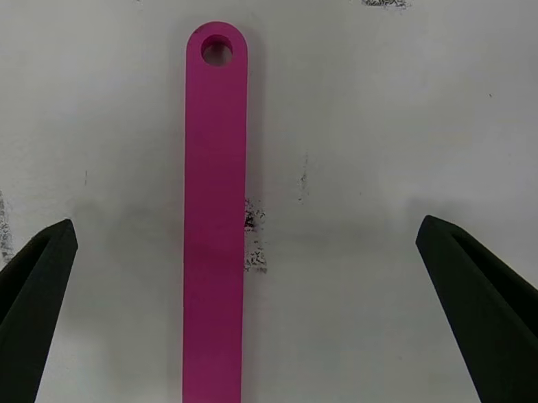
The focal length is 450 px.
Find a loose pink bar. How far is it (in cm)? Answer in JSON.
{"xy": [214, 239], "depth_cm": 13.2}
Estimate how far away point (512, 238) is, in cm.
13.7
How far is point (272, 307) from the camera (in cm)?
13.9
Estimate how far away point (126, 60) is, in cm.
13.6
